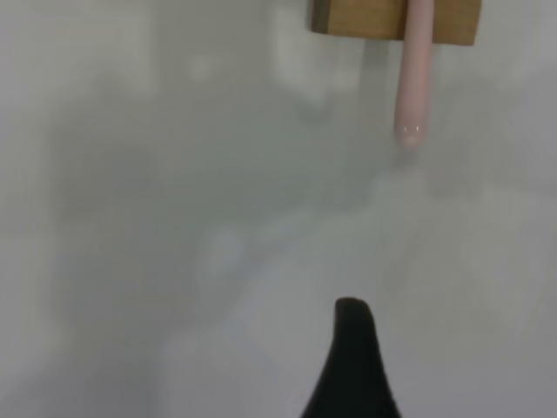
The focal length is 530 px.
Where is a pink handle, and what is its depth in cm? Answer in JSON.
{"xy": [412, 100], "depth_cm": 20.7}
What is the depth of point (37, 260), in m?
0.252
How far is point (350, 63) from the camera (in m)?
0.246
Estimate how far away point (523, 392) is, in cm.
32.7
